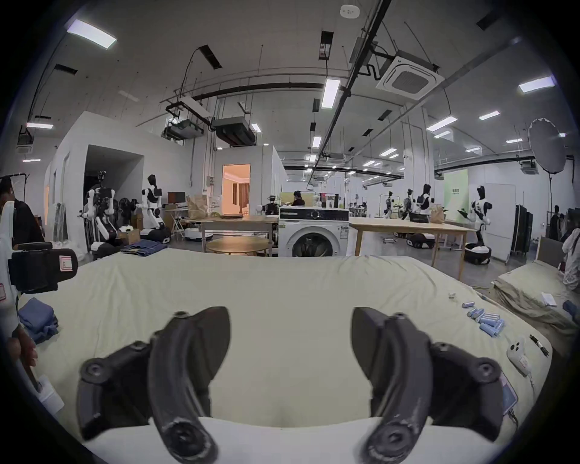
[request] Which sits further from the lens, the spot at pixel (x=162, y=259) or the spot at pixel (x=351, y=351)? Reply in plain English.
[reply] Given the spot at pixel (x=351, y=351) and the spot at pixel (x=162, y=259), the farther one from the lens is the spot at pixel (x=162, y=259).
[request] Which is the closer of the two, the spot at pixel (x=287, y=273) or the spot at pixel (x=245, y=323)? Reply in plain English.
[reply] Looking at the spot at pixel (x=287, y=273) and the spot at pixel (x=245, y=323), what sits nearer the lens is the spot at pixel (x=245, y=323).
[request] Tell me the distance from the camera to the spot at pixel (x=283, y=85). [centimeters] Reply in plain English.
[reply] From where the picture was taken, the spot at pixel (x=283, y=85) is about 301.2 cm away.
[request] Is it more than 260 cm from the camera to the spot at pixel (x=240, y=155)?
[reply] yes
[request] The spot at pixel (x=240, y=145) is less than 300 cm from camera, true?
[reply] no
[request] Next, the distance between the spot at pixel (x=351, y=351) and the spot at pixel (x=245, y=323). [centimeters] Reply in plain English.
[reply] The real-world distance between the spot at pixel (x=351, y=351) and the spot at pixel (x=245, y=323) is approximately 26.8 cm.
